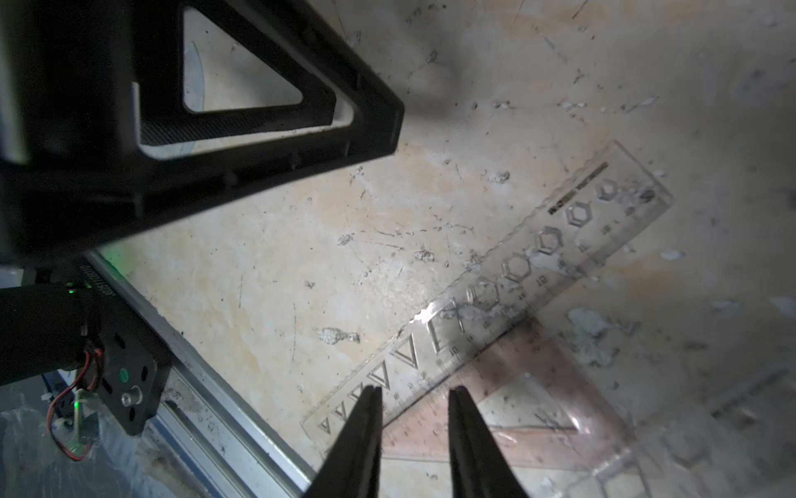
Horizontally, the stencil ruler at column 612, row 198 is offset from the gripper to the right.
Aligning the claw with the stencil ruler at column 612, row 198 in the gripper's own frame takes 8 cm to the right and 5 cm up.
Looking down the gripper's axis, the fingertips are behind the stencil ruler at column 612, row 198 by 4 cm.
